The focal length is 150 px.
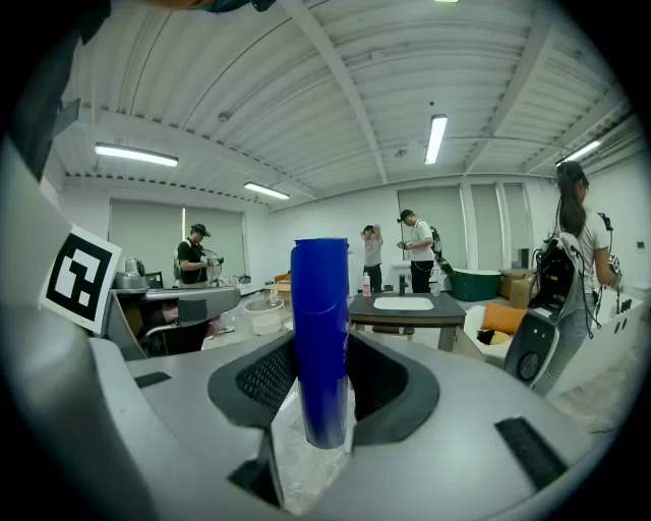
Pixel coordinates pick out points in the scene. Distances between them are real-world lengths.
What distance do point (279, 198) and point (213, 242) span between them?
88.50 inches

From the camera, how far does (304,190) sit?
3475 millimetres

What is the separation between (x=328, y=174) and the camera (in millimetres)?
3032

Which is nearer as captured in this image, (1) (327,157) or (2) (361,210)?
(1) (327,157)

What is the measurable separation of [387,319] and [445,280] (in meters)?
2.874

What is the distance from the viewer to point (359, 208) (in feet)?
11.939

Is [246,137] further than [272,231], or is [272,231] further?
[272,231]

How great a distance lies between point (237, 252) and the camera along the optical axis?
13.481 ft

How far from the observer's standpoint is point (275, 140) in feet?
5.967

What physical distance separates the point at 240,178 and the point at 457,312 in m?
3.830

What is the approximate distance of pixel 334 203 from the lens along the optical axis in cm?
392.1

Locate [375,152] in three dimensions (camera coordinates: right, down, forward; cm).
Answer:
(77.9, -164.5, 203.4)

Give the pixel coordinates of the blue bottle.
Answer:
(319, 296)

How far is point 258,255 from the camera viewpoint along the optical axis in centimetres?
452.8

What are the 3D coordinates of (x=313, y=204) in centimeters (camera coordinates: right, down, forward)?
(-32.8, -154.0, 418.8)

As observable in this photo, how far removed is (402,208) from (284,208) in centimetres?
333.8

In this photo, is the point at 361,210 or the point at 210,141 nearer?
the point at 210,141

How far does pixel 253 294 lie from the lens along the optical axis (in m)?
4.045
